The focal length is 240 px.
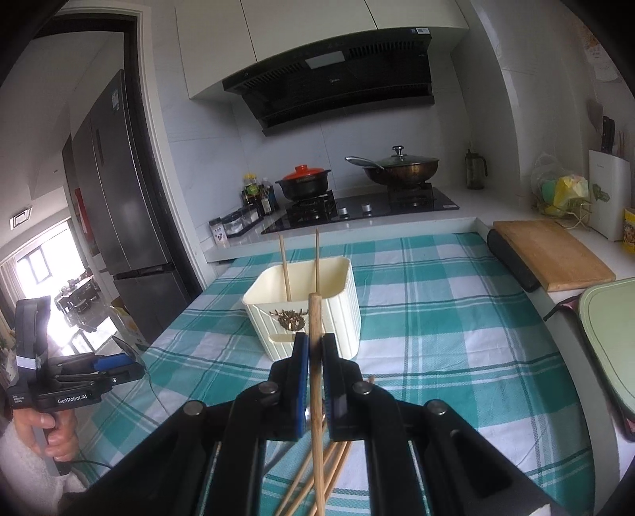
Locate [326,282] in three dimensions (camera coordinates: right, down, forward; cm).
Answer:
(2.4, 1.4, 43.1)

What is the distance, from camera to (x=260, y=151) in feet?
4.117

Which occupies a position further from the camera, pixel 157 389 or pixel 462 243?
pixel 462 243

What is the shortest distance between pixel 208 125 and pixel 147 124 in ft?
1.244

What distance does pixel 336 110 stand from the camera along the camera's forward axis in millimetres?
971

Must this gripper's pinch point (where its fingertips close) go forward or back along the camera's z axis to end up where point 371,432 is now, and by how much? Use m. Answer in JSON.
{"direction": "back", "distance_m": 0.070}

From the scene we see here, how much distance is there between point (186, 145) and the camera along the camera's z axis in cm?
84.6

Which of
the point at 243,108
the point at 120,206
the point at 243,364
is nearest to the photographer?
the point at 243,364

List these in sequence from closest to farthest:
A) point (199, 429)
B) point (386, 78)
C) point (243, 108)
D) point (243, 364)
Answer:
1. point (199, 429)
2. point (243, 364)
3. point (386, 78)
4. point (243, 108)

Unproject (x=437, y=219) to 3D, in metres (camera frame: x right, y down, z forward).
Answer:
(0.376, -0.168, 0.662)

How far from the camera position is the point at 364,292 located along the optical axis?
0.526 metres

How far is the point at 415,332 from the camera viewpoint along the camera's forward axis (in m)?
0.378

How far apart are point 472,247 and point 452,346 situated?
37.4 centimetres

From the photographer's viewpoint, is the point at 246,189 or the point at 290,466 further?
the point at 246,189

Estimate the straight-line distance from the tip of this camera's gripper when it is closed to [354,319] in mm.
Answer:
253

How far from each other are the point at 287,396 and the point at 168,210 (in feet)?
3.228

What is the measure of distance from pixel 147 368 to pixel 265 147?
1.245 meters

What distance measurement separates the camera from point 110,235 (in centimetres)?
106.2

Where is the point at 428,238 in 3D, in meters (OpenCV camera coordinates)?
(0.340, -0.106, 0.660)

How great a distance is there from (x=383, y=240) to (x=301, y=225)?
0.332 metres

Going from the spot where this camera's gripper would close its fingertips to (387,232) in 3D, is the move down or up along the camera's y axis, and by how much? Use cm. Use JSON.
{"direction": "up", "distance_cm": 16.5}

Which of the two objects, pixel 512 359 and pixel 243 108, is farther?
pixel 243 108

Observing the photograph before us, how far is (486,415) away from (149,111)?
125.0 cm

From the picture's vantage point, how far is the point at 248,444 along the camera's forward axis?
5.2 centimetres

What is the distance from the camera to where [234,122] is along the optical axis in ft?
3.844

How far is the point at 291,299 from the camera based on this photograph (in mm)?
463

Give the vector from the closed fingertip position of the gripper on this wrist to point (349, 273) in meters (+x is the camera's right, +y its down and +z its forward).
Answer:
(0.053, -0.038, 0.236)
